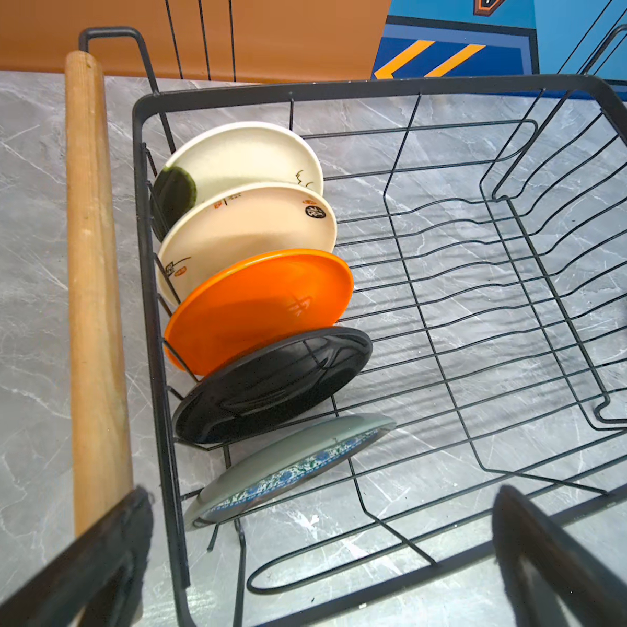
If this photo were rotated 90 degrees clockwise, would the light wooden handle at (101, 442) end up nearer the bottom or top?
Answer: top
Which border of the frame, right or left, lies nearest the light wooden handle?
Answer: left
